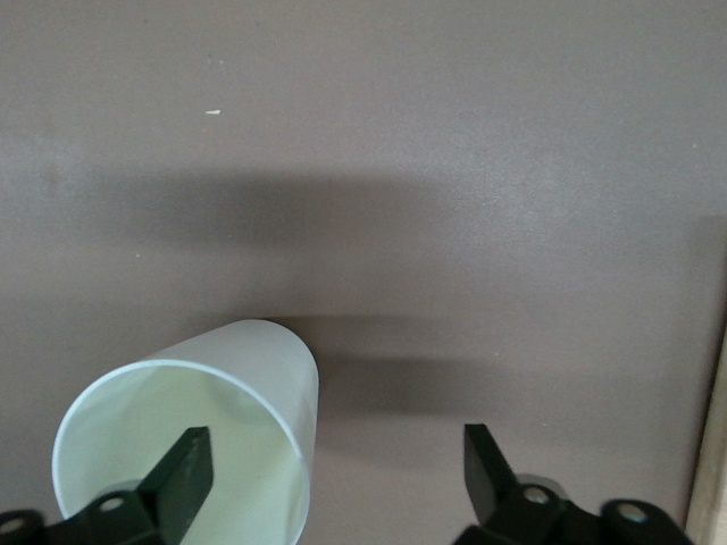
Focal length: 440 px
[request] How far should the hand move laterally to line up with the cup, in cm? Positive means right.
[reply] -2.4
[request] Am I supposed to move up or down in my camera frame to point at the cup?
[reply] up
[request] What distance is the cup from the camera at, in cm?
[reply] 12.1
